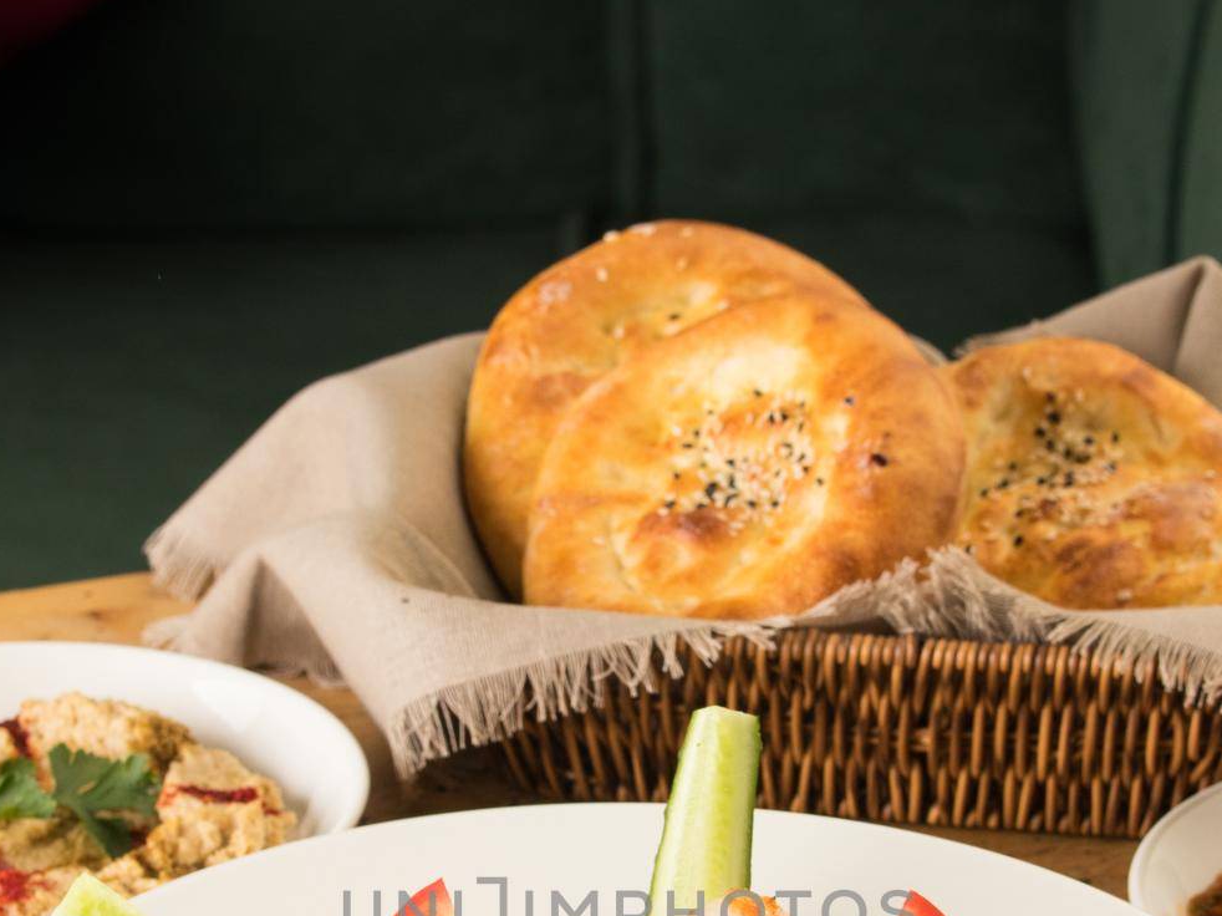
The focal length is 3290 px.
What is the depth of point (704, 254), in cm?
94.5
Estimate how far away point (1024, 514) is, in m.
0.865
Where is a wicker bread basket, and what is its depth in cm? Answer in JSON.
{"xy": [918, 737], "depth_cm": 82.0}
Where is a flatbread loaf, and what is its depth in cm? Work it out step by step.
Pixel: (749, 467)
Edges: (530, 538), (952, 398)
Size in pixels = √((952 - 530)² + (538 - 398)²) = 445 px
Real size ≈ 11.6 cm
Depth = focal length × real size / size in pixels = 3290 × 11.6 / 445 = 85.8 cm
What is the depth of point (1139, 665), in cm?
79.2
